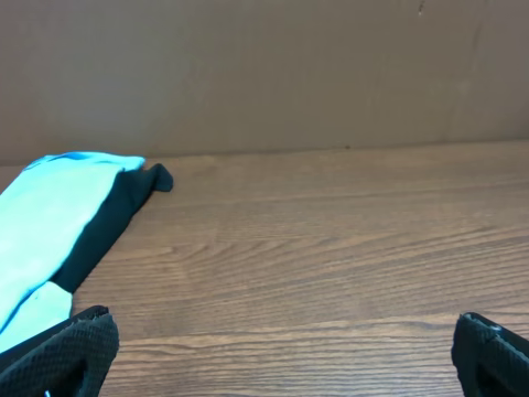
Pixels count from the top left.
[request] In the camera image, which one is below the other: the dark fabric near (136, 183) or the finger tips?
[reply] the finger tips
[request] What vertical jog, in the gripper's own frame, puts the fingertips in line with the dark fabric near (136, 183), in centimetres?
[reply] down by 12.1 cm
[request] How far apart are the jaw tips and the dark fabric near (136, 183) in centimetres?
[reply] approximately 43.9 cm
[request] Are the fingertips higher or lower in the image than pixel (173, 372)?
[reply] higher
